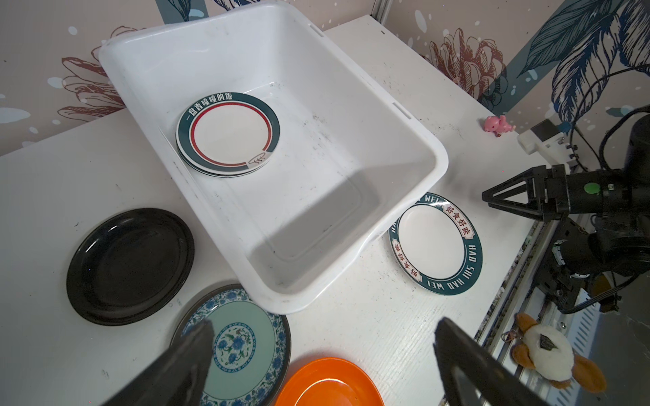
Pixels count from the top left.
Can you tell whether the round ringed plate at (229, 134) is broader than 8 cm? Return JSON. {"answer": true}
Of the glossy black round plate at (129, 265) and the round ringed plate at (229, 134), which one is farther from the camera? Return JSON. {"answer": "round ringed plate"}
